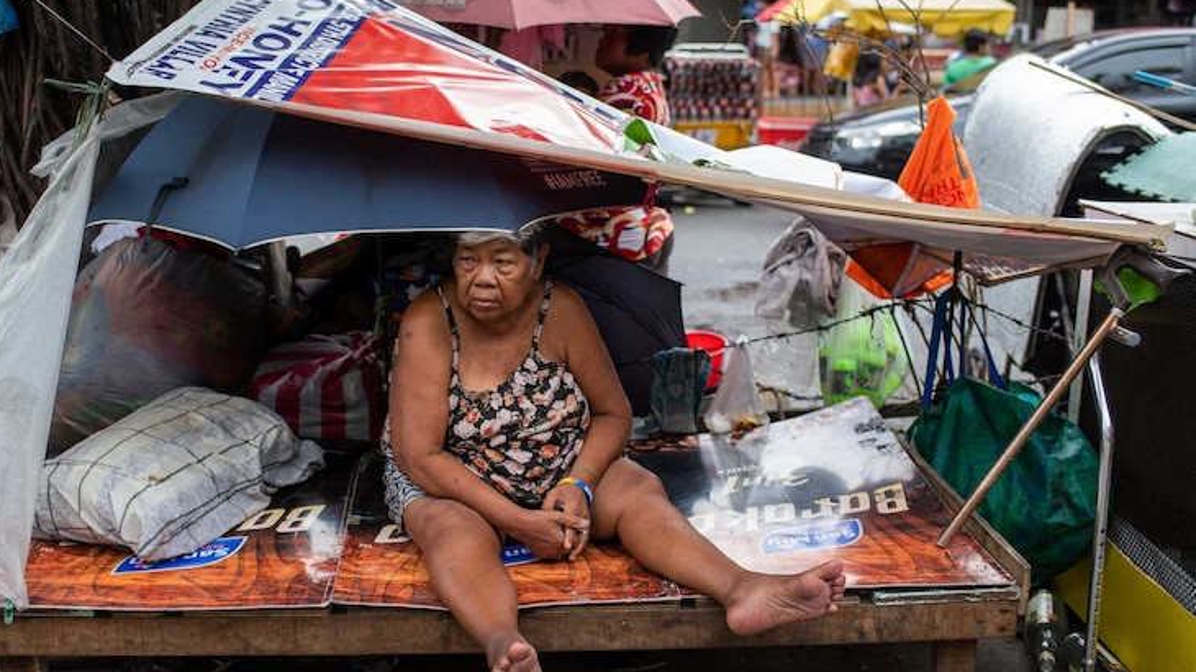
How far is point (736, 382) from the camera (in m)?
4.367
